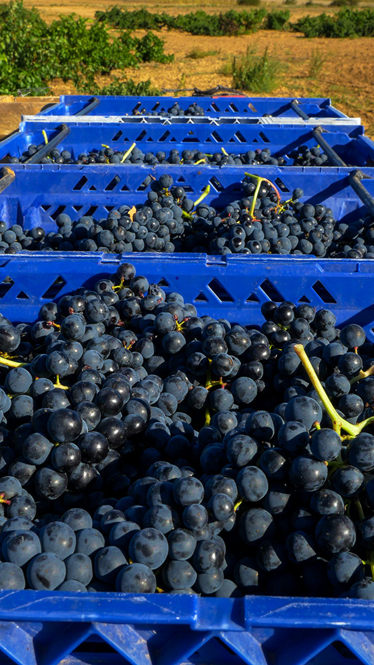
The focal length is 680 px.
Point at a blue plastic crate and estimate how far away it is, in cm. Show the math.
Location: (204, 102)
Endpoints: (47, 108), (345, 116)
Apparent size = √((345 − 47)² + (116 − 108)²) = 298 px
Actual size ≈ 48.0 cm
Distance from the camera = focal length × actual size ÷ apparent size = 680 × 48.0 ÷ 298 = 109.5 cm
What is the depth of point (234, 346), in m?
0.47
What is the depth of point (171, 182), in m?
0.69
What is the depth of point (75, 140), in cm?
88.8
